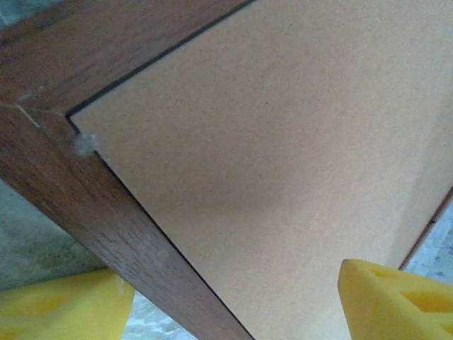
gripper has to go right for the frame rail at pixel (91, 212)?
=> No.
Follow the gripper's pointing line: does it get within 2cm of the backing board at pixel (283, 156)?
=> No.
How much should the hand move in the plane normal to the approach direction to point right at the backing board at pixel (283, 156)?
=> It's 0.7in right and 1.2in up in the gripper's frame.
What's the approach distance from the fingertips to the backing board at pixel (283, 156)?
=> 1.2in in the pointing direction.
